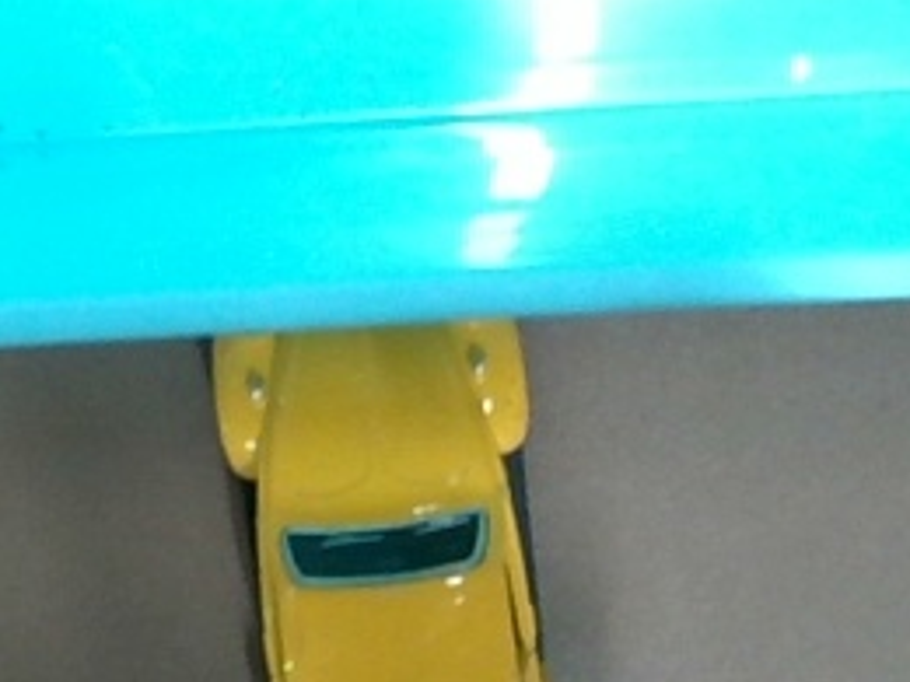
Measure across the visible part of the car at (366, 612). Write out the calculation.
Actual size: about 4.3 cm
Opposite edges: (259, 622), (534, 597)
Size in the image = sqrt((534 - 259)^2 + (622 - 597)^2) = 276 px
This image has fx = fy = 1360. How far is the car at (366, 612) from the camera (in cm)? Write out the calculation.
Distance = focal length * actual size / size in the image = 1360 * 4.3 / 276 = 21.2 cm
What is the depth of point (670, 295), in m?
0.12
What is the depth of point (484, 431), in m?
0.20
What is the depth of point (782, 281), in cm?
12.3
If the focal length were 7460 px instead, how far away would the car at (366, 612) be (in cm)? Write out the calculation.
Distance = focal length * actual size / size in the image = 7460 * 4.3 / 276 = 116.2 cm
